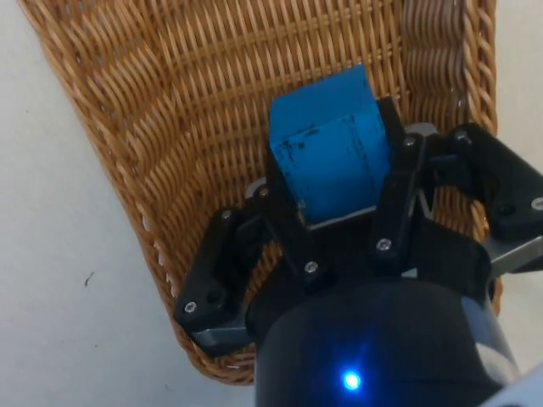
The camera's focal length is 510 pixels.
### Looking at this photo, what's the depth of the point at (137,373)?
Maybe 428 mm.

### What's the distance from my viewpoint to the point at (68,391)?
Roughly 440 mm from the viewpoint.

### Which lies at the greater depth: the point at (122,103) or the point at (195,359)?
That would be the point at (195,359).

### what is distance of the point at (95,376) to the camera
430 mm.

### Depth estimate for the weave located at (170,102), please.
About 282 mm.

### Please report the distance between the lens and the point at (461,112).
About 246 mm.

